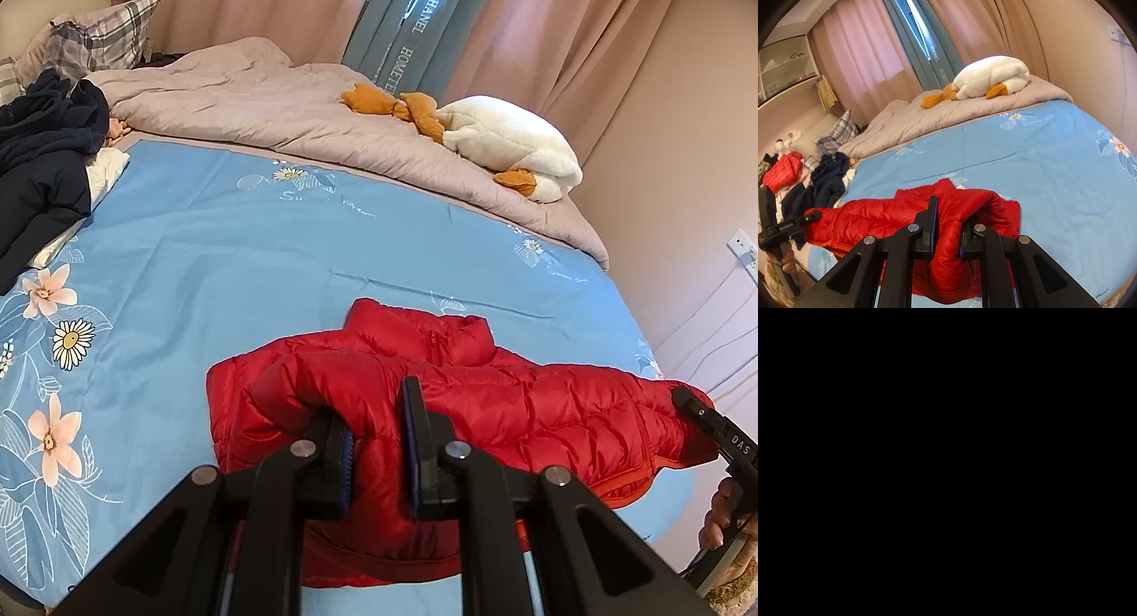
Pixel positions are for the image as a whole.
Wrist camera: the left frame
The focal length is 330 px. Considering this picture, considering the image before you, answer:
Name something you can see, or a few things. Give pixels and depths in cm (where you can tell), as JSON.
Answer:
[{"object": "white plush goose", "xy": [510, 144], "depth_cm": 75.7}, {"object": "grey quilt", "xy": [288, 111], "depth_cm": 64.4}, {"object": "blue sheet", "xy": [214, 255], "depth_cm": 38.6}, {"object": "plaid pillow", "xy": [102, 37]}, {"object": "red puffer jacket", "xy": [490, 398], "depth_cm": 13.0}]

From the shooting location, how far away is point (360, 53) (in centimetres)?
102.0

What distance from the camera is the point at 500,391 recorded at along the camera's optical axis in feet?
0.445

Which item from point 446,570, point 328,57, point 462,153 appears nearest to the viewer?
point 446,570

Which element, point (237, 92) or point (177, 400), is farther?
point (237, 92)

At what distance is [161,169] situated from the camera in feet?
1.520

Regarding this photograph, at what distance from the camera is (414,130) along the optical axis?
2.772ft

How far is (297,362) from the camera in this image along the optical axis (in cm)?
10.1

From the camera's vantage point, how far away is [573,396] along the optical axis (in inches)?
5.75

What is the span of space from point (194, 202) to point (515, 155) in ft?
2.589

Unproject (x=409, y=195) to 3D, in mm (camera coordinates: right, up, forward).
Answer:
(66, 239, 665)

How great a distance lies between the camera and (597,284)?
75.3 cm

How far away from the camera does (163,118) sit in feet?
1.673

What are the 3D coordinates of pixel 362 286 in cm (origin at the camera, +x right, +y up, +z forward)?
(-2.3, 2.9, 43.9)

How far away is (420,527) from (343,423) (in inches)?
1.50

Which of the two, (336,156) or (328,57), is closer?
(336,156)

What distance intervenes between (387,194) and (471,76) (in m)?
0.955

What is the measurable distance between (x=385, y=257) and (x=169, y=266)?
0.314m
